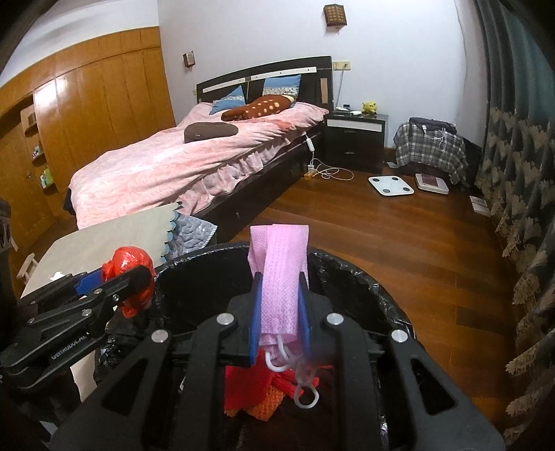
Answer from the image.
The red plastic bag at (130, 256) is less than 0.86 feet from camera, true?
Yes
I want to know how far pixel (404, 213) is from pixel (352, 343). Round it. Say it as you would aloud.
Four feet
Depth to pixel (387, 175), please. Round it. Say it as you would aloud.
Five feet
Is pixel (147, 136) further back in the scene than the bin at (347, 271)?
Yes
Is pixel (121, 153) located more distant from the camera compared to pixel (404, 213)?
Yes
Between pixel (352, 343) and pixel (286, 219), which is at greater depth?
Pixel (286, 219)
